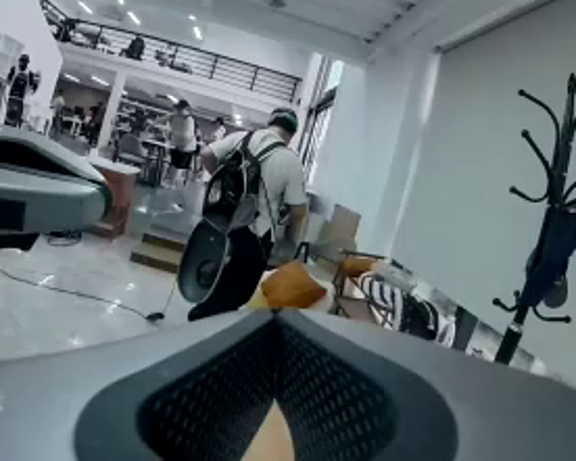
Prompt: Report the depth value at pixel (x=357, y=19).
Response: I'd say 2.76 m.

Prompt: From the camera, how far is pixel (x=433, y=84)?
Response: It's about 2.37 m away.

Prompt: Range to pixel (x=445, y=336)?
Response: 1.63 m or so.

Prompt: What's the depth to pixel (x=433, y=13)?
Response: Its depth is about 1.98 m.

